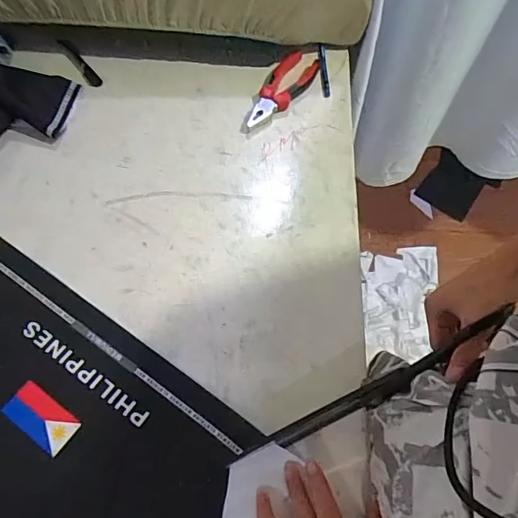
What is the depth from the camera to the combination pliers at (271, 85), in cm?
63.7
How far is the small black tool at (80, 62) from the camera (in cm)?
68.6
